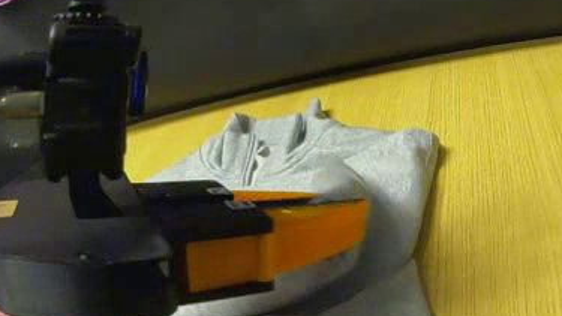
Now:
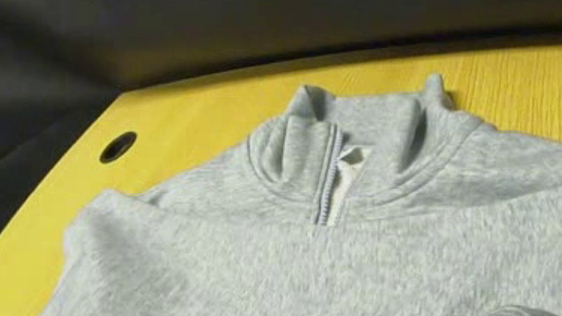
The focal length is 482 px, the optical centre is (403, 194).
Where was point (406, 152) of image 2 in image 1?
[292, 144]
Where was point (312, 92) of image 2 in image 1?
[240, 117]
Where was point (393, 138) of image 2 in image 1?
[286, 138]
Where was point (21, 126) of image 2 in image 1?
[10, 165]
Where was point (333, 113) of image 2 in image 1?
[254, 129]
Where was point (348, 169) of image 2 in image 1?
[261, 159]
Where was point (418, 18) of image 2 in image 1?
[302, 64]
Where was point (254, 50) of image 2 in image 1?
[197, 93]
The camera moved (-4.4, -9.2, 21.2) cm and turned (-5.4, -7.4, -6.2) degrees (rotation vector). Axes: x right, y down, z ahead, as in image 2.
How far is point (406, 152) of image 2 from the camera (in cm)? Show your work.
Match in image 1: (292, 144)
Lens distortion: too large to triangulate
Depth ≈ 29.5 cm
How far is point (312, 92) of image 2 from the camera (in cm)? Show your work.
Match in image 1: (240, 117)
Lens distortion: too large to triangulate
Depth ≈ 36.8 cm
